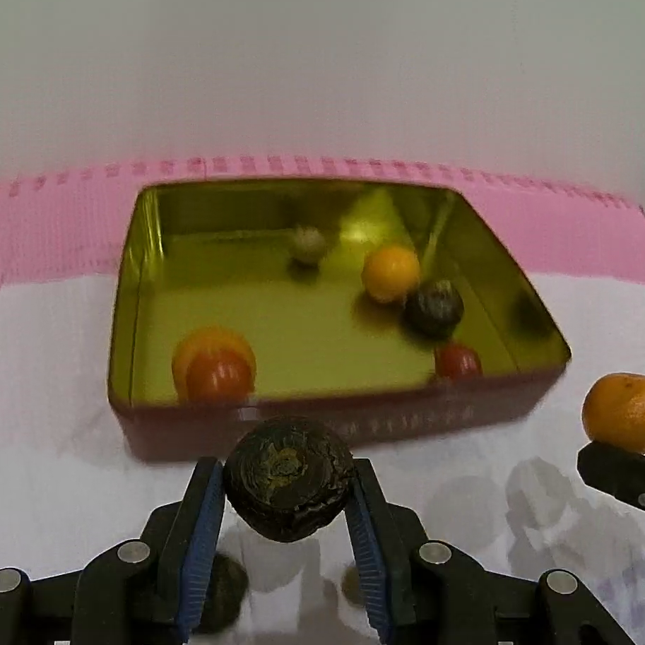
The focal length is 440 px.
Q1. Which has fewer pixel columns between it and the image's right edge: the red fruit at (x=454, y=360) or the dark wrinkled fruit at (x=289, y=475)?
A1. the red fruit

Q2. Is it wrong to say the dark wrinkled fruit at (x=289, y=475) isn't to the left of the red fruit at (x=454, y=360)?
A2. yes

